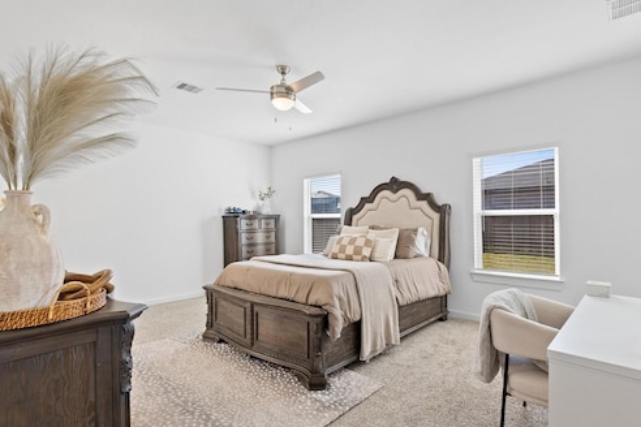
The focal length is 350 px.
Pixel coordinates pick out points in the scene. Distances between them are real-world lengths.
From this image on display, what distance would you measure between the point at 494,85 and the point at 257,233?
4.10 metres

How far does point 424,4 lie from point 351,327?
249cm

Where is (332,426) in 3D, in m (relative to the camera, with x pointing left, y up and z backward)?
(-0.08, -1.28, -2.08)

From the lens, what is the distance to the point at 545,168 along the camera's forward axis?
3717 mm

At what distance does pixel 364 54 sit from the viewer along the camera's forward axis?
3.10 m

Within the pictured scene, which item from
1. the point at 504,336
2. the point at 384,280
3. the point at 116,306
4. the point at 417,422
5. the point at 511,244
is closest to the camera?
the point at 116,306

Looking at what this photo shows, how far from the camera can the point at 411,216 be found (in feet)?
15.1

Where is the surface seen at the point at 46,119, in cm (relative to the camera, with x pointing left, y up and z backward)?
(77, 27, -103)

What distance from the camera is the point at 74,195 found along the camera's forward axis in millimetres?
4551

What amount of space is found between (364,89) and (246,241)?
314cm

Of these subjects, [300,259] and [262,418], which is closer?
[262,418]

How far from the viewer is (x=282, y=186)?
21.7 feet

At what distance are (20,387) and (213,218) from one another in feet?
16.8

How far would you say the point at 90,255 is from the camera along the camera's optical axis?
15.3 feet

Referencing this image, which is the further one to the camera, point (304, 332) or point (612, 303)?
point (304, 332)

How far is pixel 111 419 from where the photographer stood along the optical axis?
3.58 ft

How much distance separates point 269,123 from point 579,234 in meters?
4.14

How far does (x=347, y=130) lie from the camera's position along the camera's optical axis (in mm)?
5529

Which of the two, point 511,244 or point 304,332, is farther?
point 511,244

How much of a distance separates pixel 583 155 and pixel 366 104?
7.96 feet

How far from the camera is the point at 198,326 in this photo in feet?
13.4

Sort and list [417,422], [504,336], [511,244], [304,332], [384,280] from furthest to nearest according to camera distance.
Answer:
[511,244] → [384,280] → [304,332] → [417,422] → [504,336]

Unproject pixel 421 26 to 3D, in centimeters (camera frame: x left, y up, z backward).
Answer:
(-78, 143, -265)
